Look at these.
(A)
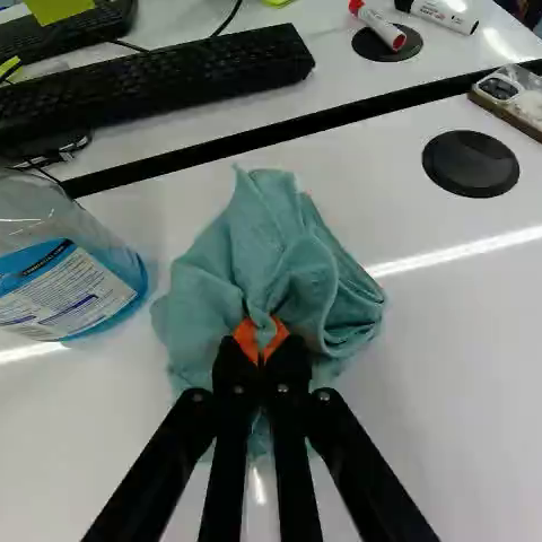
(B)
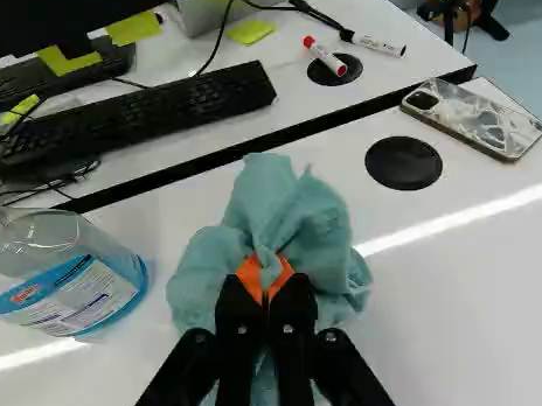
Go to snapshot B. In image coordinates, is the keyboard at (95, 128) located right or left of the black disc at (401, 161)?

left

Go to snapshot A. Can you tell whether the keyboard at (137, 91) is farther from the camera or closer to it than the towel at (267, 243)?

farther

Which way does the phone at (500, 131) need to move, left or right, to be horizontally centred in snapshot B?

left

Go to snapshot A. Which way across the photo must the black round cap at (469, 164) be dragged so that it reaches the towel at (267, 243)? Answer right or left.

left

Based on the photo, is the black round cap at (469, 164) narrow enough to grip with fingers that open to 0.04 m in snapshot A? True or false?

false

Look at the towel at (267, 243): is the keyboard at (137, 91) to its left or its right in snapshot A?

left

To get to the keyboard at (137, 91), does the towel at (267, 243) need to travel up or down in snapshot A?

up

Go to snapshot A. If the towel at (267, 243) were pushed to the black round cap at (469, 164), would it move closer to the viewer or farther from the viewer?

farther

